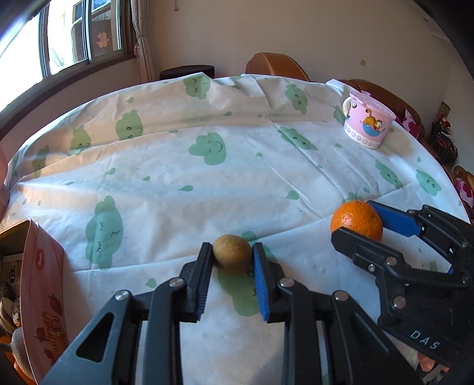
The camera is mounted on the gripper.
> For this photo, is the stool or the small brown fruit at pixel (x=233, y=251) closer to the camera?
The small brown fruit
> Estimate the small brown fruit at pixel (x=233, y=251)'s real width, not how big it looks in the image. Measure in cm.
Roughly 2.3 cm
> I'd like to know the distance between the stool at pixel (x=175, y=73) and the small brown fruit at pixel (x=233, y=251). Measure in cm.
Roughly 192.8 cm
